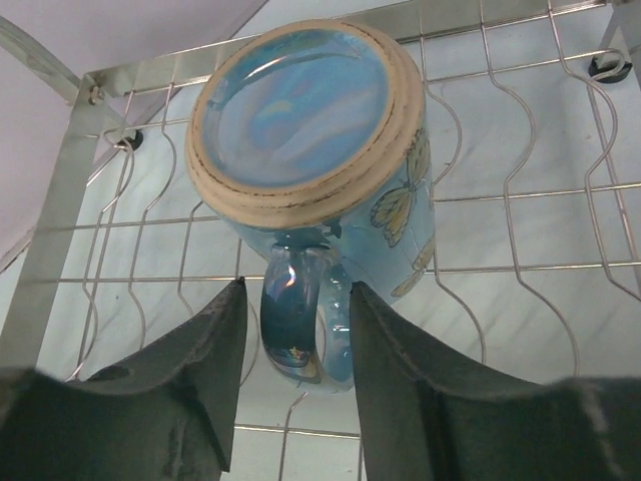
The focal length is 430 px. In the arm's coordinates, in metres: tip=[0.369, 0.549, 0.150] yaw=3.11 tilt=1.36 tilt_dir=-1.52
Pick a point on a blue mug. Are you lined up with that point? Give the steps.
Blue mug: pixel (304, 120)
Going straight down, the gripper lands at: (297, 289)
Gap right in the picture ≈ 0.013 m
Gap up in the picture ≈ 0.047 m
Picture right, in the arm's axes = (cos(yaw), sin(yaw)) = (cos(3.11), sin(3.11)) = (-1.000, 0.032)
Picture up, in the arm's axes = (-sin(yaw), cos(yaw)) = (-0.032, -1.000)
Move = gap right * picture right + gap up * picture up = 0.013 * (-1.000, 0.032) + 0.047 * (-0.032, -1.000) = (-0.015, -0.047) m
Target = tip + move = (0.369, 0.549) + (-0.015, -0.047) = (0.354, 0.502) m
Distance to move = sqrt((-0.015)^2 + (-0.047)^2) = 0.049 m
Lined up (within 0.02 m)? 0.049 >= 0.02, so no
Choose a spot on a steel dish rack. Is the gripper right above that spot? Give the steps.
Steel dish rack: pixel (65, 190)
Going straight down, the gripper lands at: (297, 289)
Gap right in the picture ≈ -0.206 m
Gap up in the picture ≈ 0.122 m
Picture right, in the arm's axes = (cos(yaw), sin(yaw)) = (cos(3.11), sin(3.11)) = (-1.000, 0.032)
Picture up, in the arm's axes = (-sin(yaw), cos(yaw)) = (-0.032, -1.000)
Move = gap right * picture right + gap up * picture up = -0.206 * (-1.000, 0.032) + 0.122 * (-0.032, -1.000) = (0.202, -0.129) m
Target = tip + move = (0.369, 0.549) + (0.202, -0.129) = (0.571, 0.420) m
Distance to move = sqrt(0.202^2 + (-0.129)^2) = 0.240 m
Lined up (within 0.02 m)? 0.240 >= 0.02, so no
